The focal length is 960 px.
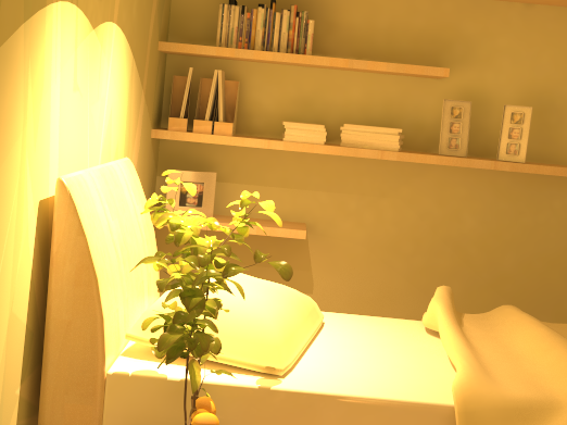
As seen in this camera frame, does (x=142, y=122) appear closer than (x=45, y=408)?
No

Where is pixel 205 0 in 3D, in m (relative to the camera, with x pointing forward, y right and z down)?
(4.64, -0.38, -1.03)

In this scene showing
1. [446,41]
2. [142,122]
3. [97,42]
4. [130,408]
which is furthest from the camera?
[446,41]

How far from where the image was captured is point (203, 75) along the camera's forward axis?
4.67 meters

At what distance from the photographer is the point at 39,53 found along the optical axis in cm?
240

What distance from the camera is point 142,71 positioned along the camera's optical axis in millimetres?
4001

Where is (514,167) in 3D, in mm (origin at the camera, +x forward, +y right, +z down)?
(4402, 1056, -204)

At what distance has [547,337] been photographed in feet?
10.0

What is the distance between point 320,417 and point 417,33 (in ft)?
8.35

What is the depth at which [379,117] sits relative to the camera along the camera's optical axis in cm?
468

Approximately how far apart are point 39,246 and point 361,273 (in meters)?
2.42

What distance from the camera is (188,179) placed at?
450cm

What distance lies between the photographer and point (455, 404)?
2.56 meters

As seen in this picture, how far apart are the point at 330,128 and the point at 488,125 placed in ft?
2.52

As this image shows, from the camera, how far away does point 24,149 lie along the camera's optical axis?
7.72 feet

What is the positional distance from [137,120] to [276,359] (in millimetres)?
1622

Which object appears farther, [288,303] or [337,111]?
[337,111]

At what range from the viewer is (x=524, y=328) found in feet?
10.6

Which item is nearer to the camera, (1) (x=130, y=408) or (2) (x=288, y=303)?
(1) (x=130, y=408)

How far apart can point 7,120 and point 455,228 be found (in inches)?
117

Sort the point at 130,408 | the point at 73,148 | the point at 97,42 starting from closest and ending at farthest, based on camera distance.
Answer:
the point at 130,408, the point at 73,148, the point at 97,42

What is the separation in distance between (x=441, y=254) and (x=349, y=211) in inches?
19.8

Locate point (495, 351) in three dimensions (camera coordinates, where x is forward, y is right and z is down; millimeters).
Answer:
(3078, 675, 442)
